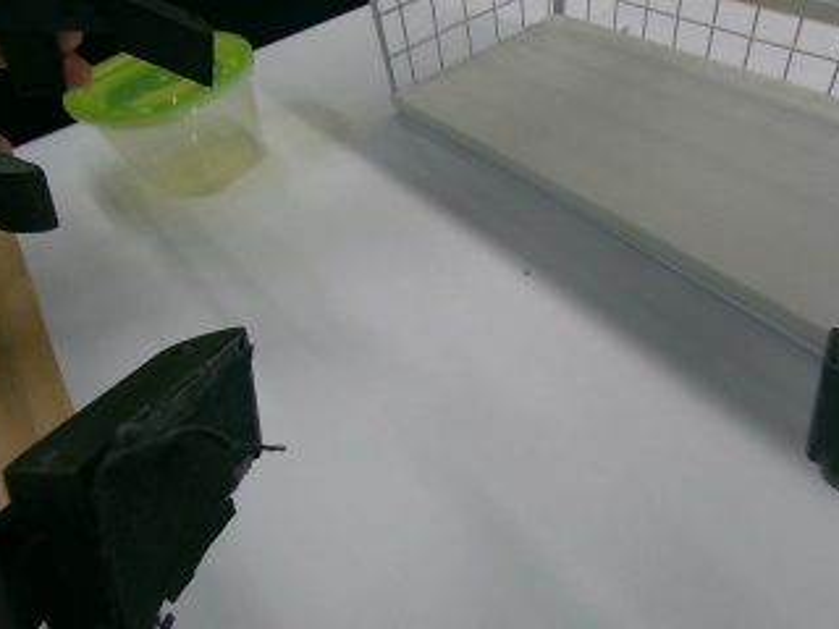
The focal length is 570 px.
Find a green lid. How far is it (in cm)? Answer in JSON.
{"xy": [137, 95], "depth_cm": 31.0}
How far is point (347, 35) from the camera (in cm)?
47.8
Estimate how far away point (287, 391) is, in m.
0.243
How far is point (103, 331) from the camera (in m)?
0.279
